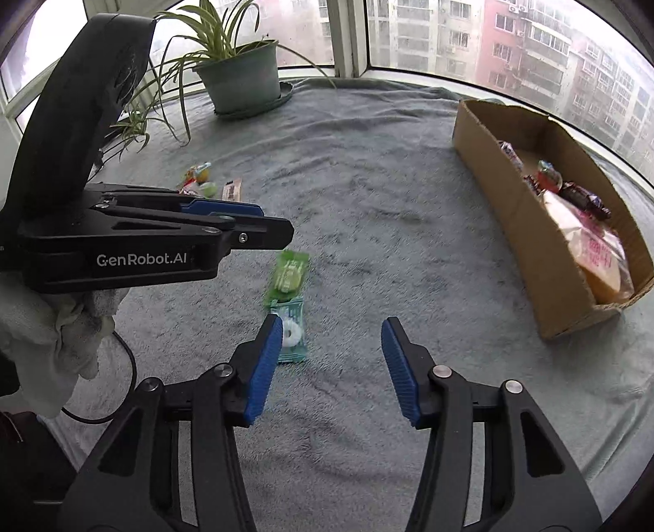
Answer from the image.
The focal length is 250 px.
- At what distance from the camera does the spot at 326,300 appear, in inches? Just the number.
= 7
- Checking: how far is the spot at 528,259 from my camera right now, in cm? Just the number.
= 15
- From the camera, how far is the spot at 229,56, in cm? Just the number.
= 28
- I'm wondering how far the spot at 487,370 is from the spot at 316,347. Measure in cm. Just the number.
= 12
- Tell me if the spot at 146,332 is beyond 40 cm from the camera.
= no
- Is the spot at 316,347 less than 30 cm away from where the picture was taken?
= yes
